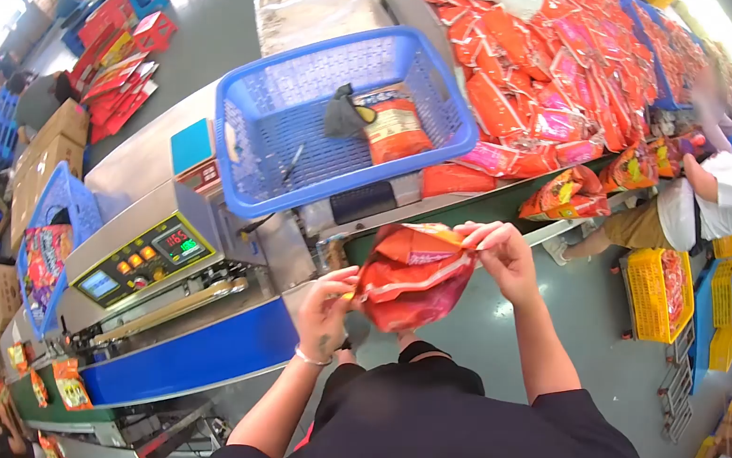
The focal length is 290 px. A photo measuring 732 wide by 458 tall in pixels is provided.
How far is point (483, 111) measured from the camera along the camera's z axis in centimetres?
69.3

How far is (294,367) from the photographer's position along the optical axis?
0.374 metres

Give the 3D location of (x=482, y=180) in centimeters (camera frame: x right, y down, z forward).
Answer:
(31.2, -12.9, 72.3)

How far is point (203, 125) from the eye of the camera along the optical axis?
72.4 centimetres

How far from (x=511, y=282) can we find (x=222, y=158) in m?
0.595

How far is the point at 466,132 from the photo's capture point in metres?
0.584

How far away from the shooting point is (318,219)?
29.33 inches

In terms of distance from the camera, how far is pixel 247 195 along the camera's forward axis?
0.622 m

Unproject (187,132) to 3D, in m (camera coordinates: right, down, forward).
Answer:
(-0.536, -0.283, 0.712)

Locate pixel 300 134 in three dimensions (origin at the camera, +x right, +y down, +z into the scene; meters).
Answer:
(-0.194, -0.275, 0.804)

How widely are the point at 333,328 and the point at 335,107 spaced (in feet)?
2.018

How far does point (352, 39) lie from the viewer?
2.097 ft

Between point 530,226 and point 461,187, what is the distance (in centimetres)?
21.5

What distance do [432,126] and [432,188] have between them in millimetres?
184

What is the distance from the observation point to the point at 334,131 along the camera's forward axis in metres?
0.751

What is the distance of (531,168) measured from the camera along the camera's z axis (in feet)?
2.226

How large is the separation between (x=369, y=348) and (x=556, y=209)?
118.1 centimetres

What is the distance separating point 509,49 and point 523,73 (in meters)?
0.110
